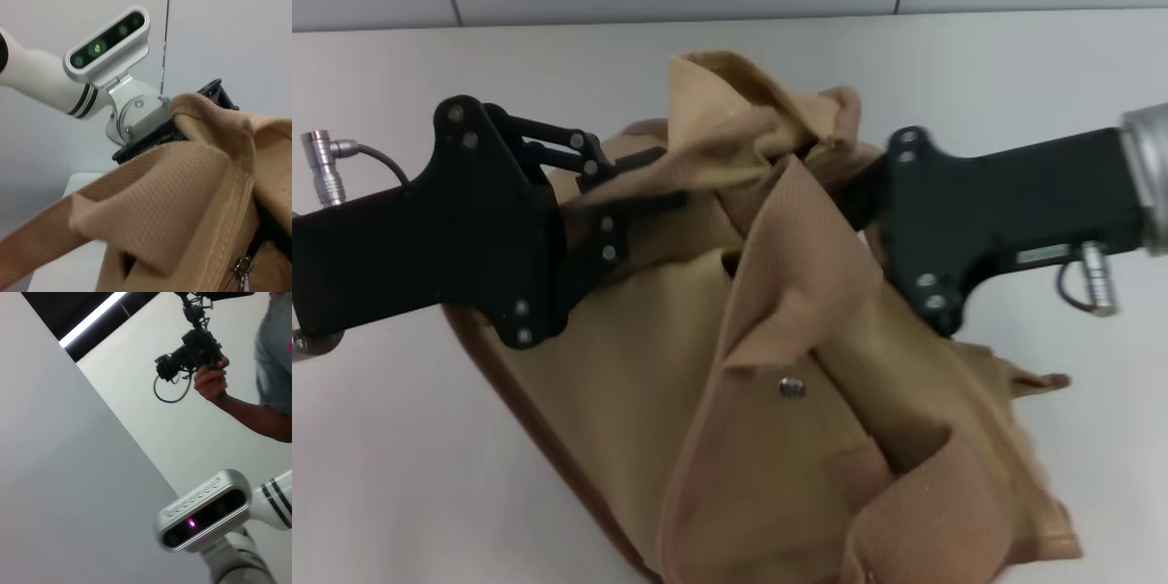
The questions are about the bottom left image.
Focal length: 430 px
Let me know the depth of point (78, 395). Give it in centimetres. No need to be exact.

93 centimetres

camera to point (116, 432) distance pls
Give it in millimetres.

901 millimetres

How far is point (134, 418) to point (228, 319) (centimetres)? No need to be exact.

85 centimetres

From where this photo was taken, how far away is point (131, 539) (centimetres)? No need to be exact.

85 centimetres

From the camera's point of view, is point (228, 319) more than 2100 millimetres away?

yep

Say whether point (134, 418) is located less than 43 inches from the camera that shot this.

nope

